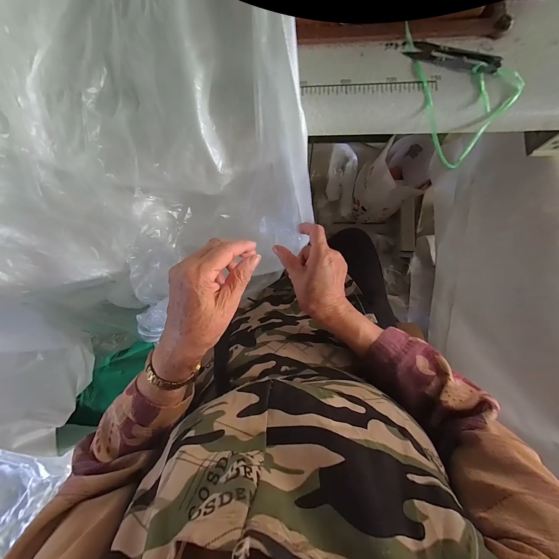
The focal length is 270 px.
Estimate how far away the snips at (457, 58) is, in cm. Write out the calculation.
Opposite edges: (403, 51), (497, 71)
True size ≈ 10.9 cm
Size in pixels = √((497 - 403)² + (71 - 51)²) = 96 px
Distance = focal length × true size / size in pixels = 270 × 10.9 / 96 = 30.7 cm
